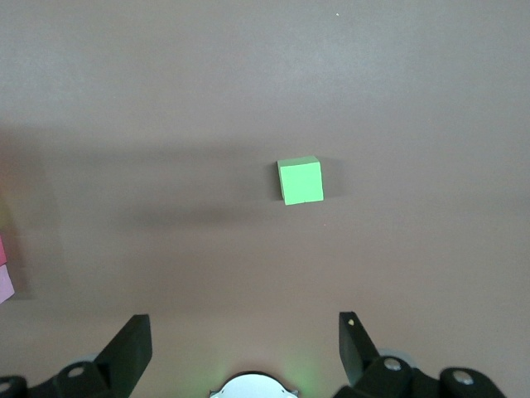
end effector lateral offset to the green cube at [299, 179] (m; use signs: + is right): 0.06
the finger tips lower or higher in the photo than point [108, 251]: lower
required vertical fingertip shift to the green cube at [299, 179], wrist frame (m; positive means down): -0.05
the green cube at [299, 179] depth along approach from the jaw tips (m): 0.32
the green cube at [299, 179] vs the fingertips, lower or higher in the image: higher
